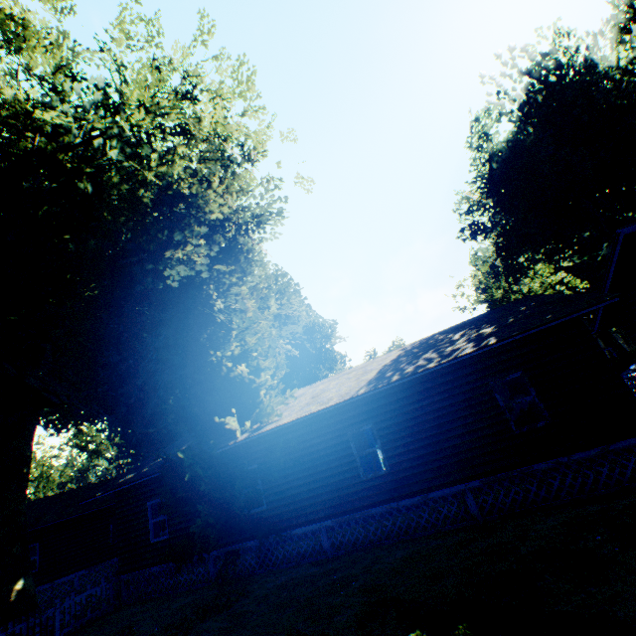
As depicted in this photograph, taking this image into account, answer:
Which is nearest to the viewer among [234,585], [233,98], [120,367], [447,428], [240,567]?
[447,428]

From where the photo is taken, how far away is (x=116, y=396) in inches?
506

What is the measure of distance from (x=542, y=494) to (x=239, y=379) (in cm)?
1100

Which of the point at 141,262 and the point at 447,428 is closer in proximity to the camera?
the point at 447,428

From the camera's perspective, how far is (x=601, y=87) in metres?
15.9

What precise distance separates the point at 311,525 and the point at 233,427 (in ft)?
14.7

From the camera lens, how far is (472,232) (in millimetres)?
34094

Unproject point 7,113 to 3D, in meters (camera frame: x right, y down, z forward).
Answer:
(-7.02, -4.61, 7.18)

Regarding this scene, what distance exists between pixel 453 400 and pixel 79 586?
88.7 feet

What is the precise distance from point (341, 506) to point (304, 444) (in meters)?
2.38

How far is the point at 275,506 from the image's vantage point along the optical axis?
38.8ft

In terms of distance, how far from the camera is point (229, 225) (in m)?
17.0

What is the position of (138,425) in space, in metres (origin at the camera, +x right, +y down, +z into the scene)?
(-7.19, 4.32, 12.74)

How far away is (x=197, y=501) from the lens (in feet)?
40.1

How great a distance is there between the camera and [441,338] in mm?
13617

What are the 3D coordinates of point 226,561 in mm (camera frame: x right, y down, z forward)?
(-3392, 9002, 11734)

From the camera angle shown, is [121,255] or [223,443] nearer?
[121,255]

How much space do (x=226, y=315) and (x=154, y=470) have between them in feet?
23.4

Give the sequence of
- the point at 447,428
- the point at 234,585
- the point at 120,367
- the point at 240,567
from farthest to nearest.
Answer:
the point at 120,367, the point at 240,567, the point at 234,585, the point at 447,428

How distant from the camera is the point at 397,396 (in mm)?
11031

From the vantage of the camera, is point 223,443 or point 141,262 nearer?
point 141,262

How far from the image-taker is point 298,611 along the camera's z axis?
760 cm

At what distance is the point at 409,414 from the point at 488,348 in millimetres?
3382
